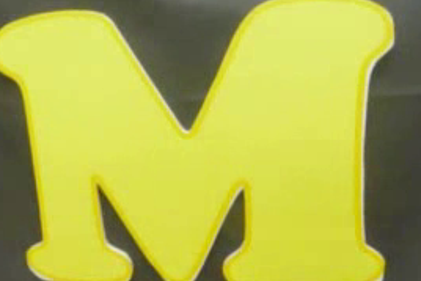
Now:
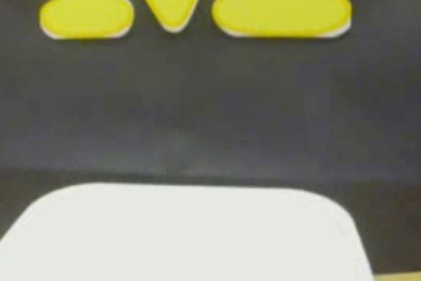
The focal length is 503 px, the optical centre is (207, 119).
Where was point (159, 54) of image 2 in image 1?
out of view
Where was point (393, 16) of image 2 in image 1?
out of view
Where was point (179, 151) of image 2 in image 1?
out of view
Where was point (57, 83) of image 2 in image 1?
out of view
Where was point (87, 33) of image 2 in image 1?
out of view
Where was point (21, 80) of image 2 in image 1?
out of view
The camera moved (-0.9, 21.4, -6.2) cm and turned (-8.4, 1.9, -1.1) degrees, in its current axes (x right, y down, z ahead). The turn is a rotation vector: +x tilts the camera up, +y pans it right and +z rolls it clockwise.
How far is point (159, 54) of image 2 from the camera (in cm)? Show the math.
In image 1: out of view, so can't triangulate
Estimated depth ≈ 53.0 cm
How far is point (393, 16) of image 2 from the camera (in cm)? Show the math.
In image 1: out of view, so can't triangulate
Estimated depth ≈ 48.5 cm
